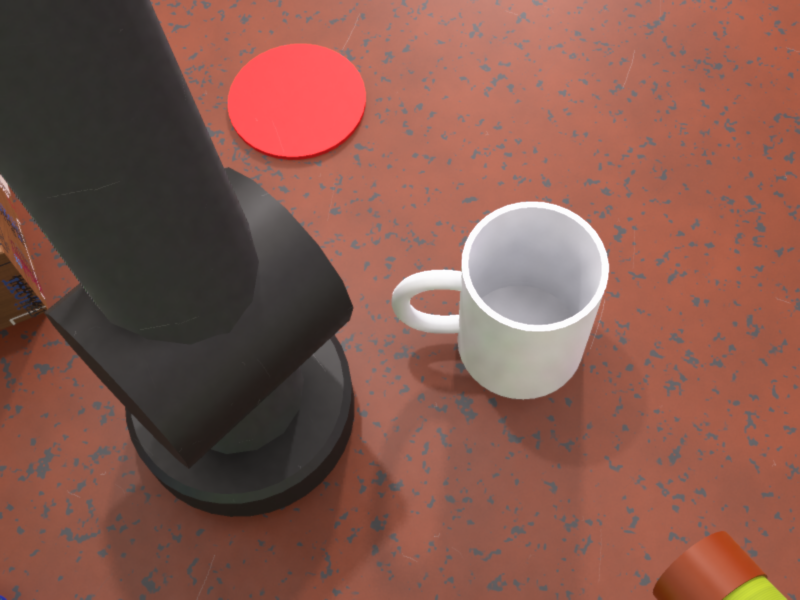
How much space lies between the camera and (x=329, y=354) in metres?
0.567

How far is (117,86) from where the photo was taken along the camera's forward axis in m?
0.319

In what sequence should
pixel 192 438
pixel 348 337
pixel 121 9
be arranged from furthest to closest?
pixel 348 337
pixel 192 438
pixel 121 9

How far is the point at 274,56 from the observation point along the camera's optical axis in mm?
696

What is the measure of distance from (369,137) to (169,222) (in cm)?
31.6

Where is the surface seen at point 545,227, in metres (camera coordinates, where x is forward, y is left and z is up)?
(0.552, -0.077, 0.038)

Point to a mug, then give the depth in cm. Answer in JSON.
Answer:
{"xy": [523, 286], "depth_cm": 61.6}

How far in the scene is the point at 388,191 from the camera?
0.652 m

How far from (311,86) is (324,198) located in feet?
0.275

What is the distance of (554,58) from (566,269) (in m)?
0.185

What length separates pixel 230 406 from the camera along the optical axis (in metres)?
0.448

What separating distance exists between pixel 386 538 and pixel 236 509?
81 mm

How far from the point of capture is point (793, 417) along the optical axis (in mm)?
581

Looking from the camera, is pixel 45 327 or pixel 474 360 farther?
pixel 45 327

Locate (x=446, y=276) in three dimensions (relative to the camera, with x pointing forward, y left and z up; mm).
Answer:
(532, -24, 12)

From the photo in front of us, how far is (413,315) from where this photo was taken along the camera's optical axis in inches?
22.49

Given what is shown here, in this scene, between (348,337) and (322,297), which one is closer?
(322,297)

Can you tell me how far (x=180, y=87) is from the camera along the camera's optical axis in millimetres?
353
